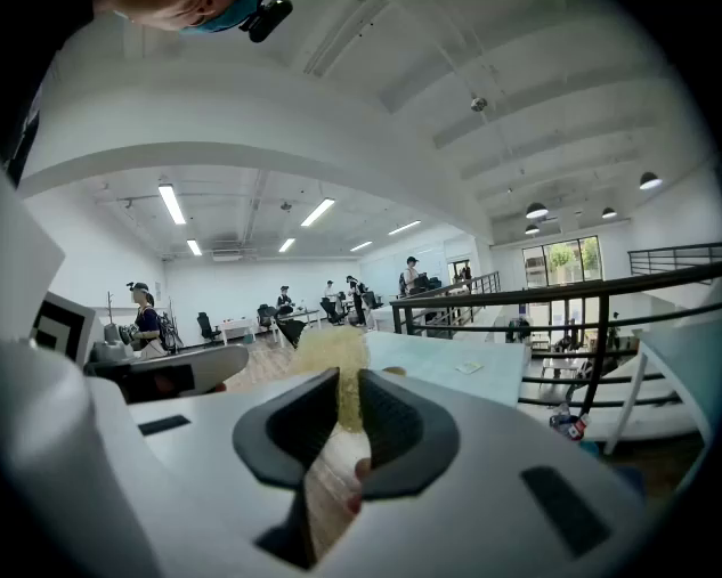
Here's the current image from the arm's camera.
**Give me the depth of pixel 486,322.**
310.0 centimeters

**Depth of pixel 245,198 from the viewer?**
283.1 centimeters

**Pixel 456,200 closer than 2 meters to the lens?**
nope

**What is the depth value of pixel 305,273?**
593.4 centimeters

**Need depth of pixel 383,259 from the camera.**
607.3 centimeters

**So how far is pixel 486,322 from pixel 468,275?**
191.2 centimeters

